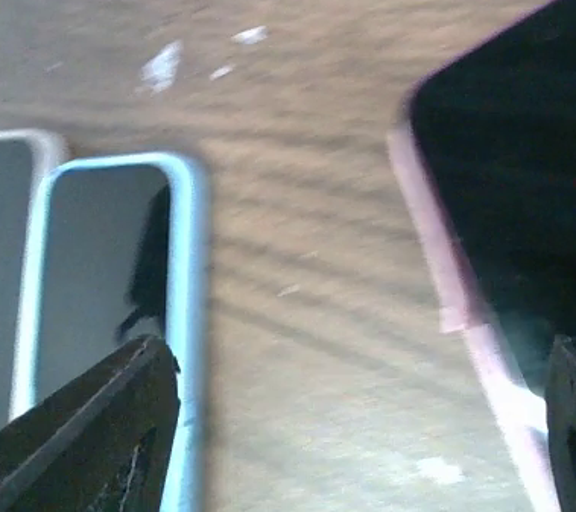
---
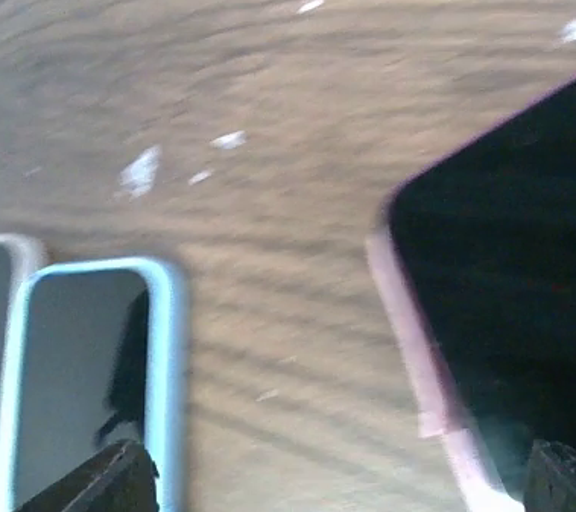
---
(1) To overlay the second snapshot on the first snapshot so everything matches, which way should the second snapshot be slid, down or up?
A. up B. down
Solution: A. up
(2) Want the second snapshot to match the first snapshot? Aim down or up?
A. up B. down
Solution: B. down
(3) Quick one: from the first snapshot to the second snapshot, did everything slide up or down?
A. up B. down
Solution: B. down
